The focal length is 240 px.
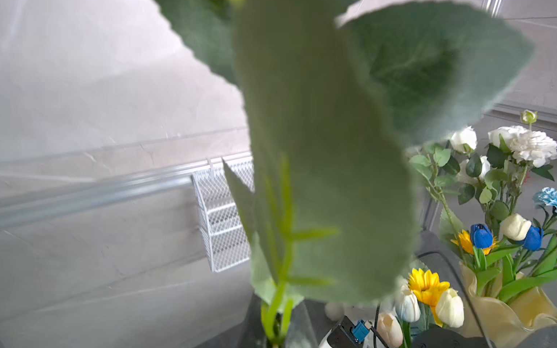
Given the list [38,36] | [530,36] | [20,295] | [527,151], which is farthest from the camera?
[530,36]

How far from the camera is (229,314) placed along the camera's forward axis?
0.67 meters

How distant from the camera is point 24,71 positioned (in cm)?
30.4

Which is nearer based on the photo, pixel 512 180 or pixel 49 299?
pixel 49 299

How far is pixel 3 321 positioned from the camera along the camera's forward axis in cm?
42.5

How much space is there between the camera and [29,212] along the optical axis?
360 mm

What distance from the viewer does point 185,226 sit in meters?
0.50

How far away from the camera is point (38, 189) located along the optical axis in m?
0.37

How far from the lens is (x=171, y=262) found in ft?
1.72

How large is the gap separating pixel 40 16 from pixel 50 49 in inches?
1.43

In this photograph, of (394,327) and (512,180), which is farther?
(512,180)

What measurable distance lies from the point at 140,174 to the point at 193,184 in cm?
8.8

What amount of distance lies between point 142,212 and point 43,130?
0.605 feet

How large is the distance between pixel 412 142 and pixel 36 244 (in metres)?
0.55

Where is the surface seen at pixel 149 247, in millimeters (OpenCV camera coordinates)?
(-251, 131, 485)

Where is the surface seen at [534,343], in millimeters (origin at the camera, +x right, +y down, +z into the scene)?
(614, 379, 627)

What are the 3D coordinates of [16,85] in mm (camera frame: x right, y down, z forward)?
(-343, -109, 307)

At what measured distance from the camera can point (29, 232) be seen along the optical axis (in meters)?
0.39

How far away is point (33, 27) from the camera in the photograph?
11.36 inches

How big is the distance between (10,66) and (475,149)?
0.80 meters

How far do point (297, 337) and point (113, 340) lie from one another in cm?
65.1

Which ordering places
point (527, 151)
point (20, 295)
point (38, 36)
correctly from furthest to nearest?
point (527, 151) > point (20, 295) > point (38, 36)

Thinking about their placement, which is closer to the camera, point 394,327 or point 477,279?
point 394,327
